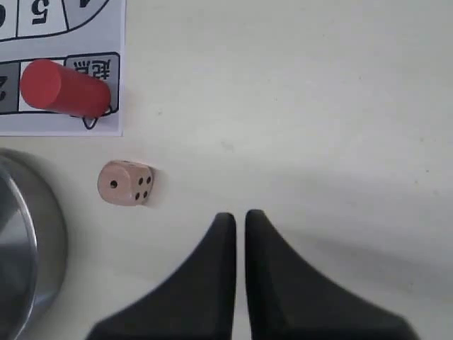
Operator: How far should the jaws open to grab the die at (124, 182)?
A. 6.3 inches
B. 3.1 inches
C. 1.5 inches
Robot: C. 1.5 inches
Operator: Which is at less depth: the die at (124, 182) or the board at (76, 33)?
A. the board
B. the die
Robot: B. the die
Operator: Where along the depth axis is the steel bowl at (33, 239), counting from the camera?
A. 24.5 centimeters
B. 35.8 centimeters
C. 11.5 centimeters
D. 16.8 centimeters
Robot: A. 24.5 centimeters
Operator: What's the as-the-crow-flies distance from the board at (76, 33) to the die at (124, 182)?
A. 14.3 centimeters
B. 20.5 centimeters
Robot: A. 14.3 centimeters
